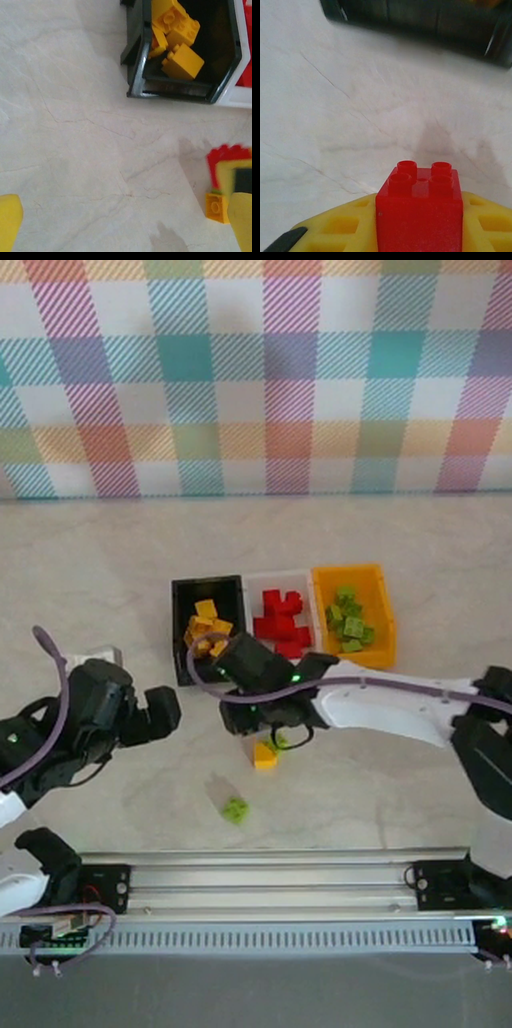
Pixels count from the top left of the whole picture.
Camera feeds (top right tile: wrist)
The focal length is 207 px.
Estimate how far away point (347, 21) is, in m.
0.13
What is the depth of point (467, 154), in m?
0.14
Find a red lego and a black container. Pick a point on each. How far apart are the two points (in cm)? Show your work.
Red lego: at (419, 207), depth: about 7.3 cm
Black container: at (428, 20), depth: about 11.1 cm
Offset across the image: about 8.6 cm
Depth offset = 11.1 - 7.3 = 3.8 cm
Straight-line distance = sqrt(offset across the image^2 + depth offset^2) = sqrt(8.6^2 + 3.8^2) = 9.4 cm
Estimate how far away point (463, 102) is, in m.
0.14
